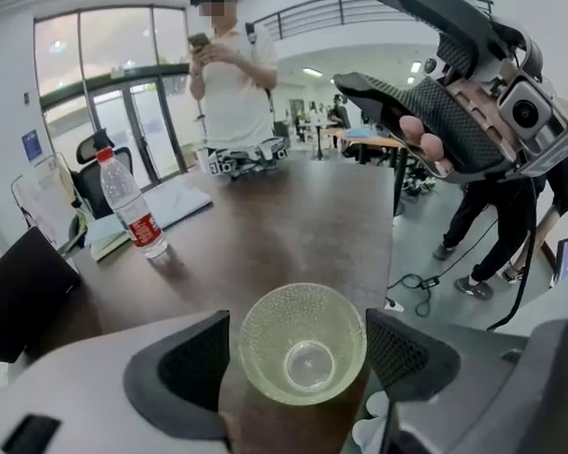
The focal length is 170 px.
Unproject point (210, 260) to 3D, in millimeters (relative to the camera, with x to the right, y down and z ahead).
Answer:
(-129, 58, 294)

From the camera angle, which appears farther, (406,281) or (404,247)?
(404,247)

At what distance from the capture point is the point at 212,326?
0.225ft

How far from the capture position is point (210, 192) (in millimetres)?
552

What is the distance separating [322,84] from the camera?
4.254m

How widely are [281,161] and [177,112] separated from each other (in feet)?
13.959

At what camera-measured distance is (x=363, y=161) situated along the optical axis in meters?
1.568

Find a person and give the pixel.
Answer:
(232, 61)

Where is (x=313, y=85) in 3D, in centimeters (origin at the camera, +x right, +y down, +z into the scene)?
(82.2, -432.1, 437.3)

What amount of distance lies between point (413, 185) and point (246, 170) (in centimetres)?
230.0

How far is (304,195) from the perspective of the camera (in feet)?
1.451

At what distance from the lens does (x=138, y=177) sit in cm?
311.4

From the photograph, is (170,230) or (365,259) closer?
(365,259)

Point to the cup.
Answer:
[304,344]

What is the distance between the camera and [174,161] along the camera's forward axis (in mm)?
3655

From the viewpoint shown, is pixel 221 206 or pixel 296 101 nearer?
pixel 221 206

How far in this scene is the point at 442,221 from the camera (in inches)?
55.09

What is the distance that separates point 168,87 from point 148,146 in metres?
1.403

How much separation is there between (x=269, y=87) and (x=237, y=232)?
809 millimetres
